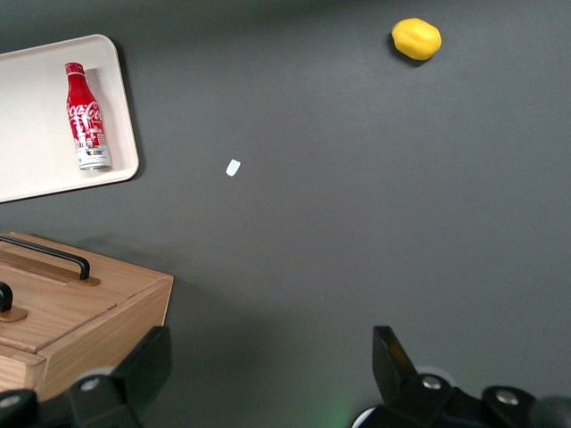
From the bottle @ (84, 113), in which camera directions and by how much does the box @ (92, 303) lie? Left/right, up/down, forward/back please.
97 millimeters right, 302 millimeters down, 143 millimeters back
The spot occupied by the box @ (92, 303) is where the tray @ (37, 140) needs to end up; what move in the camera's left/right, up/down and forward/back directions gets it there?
219 millimeters right, 265 millimeters down, 193 millimeters back
